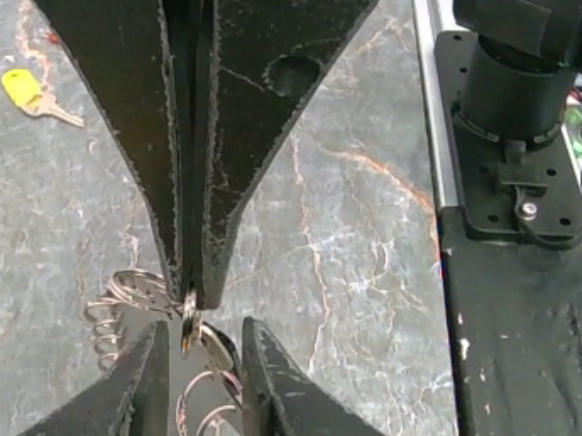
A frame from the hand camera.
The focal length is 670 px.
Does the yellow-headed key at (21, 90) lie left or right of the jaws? Left.
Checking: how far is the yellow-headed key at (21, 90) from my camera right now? 498 millimeters.
